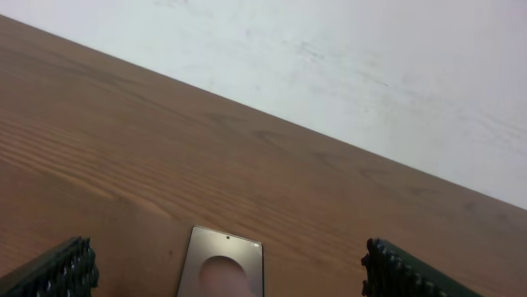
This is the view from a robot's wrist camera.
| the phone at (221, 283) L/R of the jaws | left |
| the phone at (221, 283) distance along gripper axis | 12.0 cm |
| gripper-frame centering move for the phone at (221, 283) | left by 1.4 cm; down by 15.7 cm |
